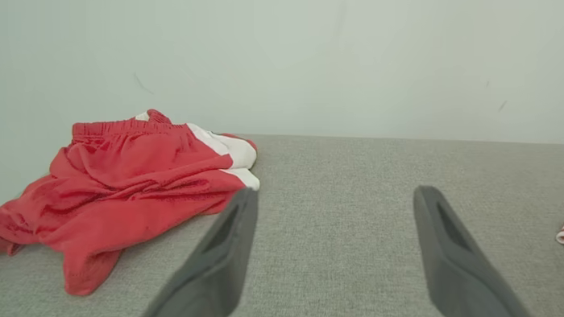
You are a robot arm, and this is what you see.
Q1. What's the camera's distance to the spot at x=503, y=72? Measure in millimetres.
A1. 571mm

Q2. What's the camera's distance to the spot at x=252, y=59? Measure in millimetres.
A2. 622mm

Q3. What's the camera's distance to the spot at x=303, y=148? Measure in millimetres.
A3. 443mm

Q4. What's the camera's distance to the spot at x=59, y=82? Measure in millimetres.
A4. 683mm

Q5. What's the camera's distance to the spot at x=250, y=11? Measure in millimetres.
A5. 596mm

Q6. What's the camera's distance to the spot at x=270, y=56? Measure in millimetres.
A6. 616mm

